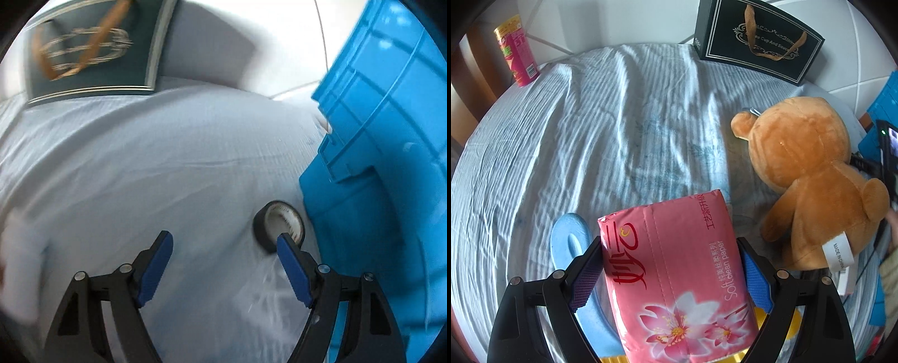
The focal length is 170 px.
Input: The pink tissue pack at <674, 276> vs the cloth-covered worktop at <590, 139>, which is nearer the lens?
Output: the pink tissue pack
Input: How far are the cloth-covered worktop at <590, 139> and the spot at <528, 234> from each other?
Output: 13 centimeters
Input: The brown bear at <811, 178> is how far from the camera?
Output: 11 centimeters
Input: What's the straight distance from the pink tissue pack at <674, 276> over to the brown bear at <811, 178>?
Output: 13 centimeters
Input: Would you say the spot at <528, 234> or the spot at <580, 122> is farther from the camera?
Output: the spot at <580, 122>
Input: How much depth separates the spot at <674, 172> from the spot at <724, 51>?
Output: 8 centimeters
